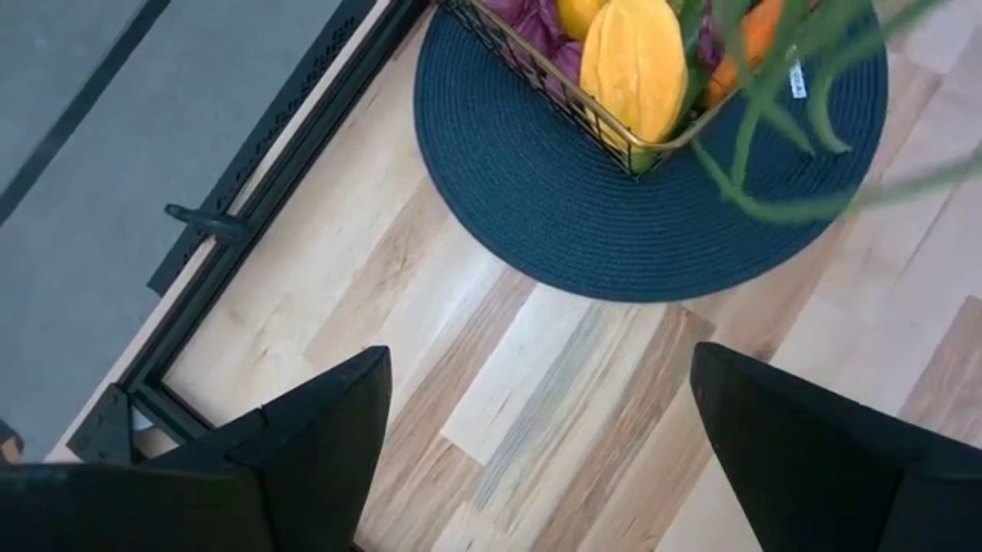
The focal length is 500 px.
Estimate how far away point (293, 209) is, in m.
0.43
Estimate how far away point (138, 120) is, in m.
1.50
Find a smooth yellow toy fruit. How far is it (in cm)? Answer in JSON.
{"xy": [632, 69], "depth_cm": 31.8}
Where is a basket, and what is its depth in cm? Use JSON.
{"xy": [639, 154], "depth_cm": 33.3}
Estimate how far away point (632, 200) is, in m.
0.39
